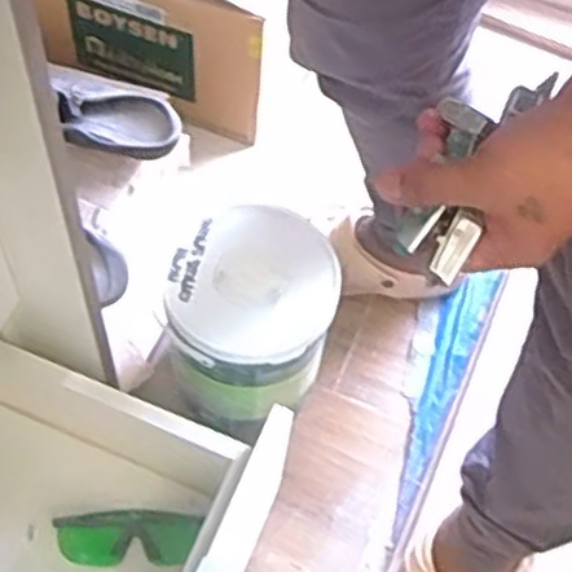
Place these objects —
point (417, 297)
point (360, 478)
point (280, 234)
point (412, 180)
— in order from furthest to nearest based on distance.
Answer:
point (417, 297)
point (360, 478)
point (280, 234)
point (412, 180)

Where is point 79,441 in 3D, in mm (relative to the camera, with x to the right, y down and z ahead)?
(-215, 162, 939)

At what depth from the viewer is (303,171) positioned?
1230 mm

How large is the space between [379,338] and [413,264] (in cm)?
10.3

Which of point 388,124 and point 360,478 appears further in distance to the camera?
point 360,478

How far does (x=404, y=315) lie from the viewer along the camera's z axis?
112.6 centimetres

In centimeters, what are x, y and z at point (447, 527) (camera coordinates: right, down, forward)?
(14.9, 22.3, 84.8)

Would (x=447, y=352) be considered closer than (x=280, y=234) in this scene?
No

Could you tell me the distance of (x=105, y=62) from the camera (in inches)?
46.99

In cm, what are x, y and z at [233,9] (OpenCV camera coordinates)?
(-6.0, -31.8, 102.5)

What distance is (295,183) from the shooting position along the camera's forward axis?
1258 millimetres

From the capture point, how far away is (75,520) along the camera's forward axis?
856 millimetres

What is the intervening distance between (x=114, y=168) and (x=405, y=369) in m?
0.42

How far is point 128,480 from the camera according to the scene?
3.112 ft

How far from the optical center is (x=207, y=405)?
100.3cm

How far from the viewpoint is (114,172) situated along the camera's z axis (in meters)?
1.01

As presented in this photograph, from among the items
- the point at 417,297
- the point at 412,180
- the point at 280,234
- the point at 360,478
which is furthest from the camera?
the point at 417,297

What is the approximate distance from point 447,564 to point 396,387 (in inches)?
11.00

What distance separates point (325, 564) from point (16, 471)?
336mm

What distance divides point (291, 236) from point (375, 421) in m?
0.27

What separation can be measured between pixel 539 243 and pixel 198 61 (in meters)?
0.75

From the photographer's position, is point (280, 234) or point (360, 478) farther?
point (360, 478)

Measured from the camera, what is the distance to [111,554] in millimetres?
880
